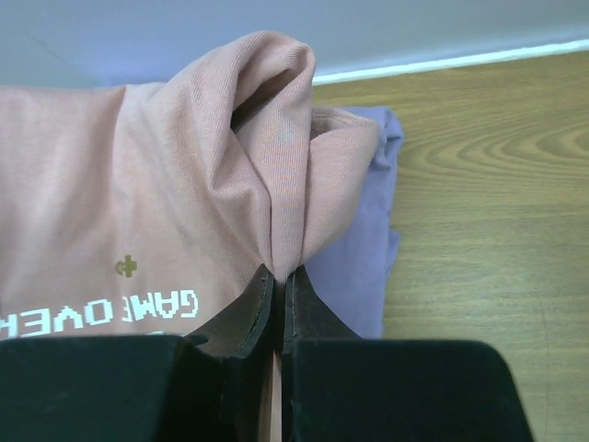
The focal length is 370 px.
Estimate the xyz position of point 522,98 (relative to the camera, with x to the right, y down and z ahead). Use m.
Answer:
(0.146, -0.080, 0.232)

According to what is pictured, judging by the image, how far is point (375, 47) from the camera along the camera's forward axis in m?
0.241

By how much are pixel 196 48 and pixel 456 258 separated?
0.215 m

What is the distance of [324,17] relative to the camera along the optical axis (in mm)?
212

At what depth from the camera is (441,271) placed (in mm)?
226

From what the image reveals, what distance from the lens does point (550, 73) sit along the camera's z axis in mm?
231

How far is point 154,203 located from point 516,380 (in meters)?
0.221

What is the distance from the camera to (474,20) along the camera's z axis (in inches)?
8.56

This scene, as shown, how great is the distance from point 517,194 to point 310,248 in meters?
0.167

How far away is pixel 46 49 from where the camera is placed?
235 millimetres

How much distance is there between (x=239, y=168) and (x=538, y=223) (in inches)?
7.54

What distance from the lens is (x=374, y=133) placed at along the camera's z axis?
139mm

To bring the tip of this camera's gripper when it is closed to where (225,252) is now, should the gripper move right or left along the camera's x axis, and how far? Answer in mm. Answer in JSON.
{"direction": "left", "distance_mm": 22}

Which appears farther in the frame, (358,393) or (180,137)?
(180,137)

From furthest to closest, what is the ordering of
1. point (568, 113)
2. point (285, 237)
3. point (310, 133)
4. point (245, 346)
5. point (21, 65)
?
point (21, 65) > point (568, 113) > point (310, 133) > point (285, 237) > point (245, 346)

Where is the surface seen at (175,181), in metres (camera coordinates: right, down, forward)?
(-0.045, -0.015, 0.134)

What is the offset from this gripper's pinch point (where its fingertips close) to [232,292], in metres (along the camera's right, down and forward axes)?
(-0.022, 0.010, 0.005)

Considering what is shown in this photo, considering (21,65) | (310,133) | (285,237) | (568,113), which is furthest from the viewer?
(21,65)

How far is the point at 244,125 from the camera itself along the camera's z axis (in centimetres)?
13.6

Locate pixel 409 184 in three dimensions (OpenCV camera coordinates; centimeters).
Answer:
(7.5, -2.6, 23.8)

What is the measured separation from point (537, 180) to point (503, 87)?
6.5cm

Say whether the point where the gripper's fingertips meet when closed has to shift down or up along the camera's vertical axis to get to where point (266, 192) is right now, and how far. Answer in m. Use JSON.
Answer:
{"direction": "up", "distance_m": 0.030}

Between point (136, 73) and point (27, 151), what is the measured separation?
12.0 centimetres

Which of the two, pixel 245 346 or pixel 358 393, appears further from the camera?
pixel 245 346

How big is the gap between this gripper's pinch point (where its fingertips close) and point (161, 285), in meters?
0.063

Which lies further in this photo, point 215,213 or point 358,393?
point 215,213

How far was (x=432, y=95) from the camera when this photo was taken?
24.5 centimetres
